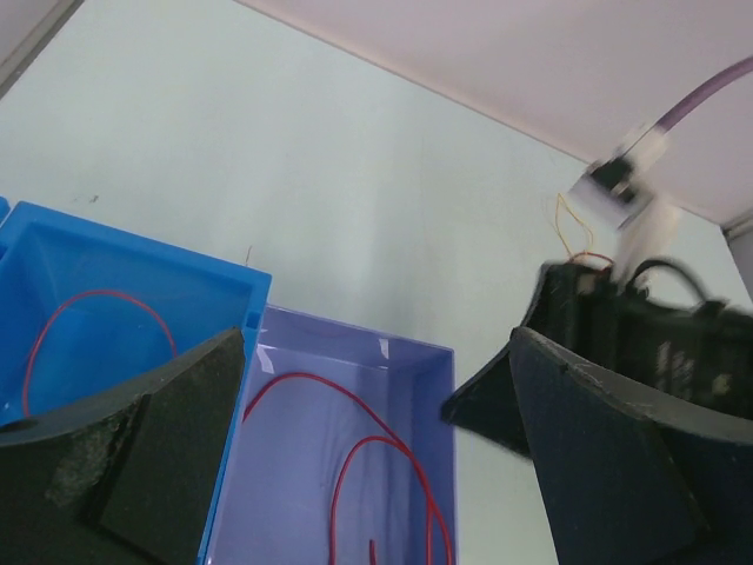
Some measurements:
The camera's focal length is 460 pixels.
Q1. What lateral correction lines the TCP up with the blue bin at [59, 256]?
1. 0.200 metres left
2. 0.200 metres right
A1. 1. 0.200 metres left

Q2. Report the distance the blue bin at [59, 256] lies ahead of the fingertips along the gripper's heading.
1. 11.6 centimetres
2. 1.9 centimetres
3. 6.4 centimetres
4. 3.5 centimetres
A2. 1. 11.6 centimetres

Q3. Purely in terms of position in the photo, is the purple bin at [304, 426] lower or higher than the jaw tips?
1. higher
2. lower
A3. 2. lower

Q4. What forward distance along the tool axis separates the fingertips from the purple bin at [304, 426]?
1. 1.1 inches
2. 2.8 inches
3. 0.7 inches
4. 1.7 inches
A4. 2. 2.8 inches

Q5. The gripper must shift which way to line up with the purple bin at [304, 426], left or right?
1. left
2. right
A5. 1. left

